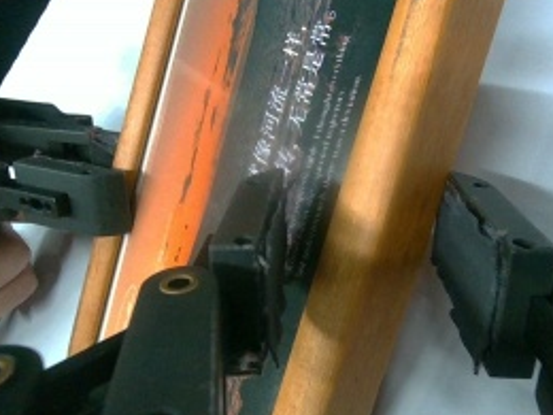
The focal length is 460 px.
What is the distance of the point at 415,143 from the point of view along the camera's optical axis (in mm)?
75

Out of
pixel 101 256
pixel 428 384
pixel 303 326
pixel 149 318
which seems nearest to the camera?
pixel 149 318

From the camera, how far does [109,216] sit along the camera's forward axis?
0.161m

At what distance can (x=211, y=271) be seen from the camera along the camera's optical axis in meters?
0.075

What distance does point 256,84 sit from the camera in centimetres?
12.5

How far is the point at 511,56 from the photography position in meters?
0.127

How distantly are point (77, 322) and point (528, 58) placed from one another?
179 mm

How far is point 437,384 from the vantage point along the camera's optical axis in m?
0.115

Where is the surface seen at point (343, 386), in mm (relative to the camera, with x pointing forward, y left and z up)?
(84, -12, -32)

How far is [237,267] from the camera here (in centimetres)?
7.4

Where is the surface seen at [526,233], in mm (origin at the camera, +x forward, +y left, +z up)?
(71, -40, -4)

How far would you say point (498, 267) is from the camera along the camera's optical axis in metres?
0.070

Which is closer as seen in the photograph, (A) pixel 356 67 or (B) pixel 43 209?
(A) pixel 356 67

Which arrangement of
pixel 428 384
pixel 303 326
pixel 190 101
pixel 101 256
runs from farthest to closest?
1. pixel 101 256
2. pixel 190 101
3. pixel 428 384
4. pixel 303 326

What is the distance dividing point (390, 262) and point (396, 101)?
28mm

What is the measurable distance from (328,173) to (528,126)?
67 mm

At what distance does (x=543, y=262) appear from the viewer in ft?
0.221

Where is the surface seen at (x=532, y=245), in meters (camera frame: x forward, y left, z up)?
(0.068, -0.039, -0.006)

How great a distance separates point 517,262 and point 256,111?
0.257 feet

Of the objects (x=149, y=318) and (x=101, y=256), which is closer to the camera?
(x=149, y=318)

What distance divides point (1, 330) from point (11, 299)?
0.061 meters

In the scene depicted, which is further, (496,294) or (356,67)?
(356,67)

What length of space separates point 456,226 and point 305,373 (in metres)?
0.038
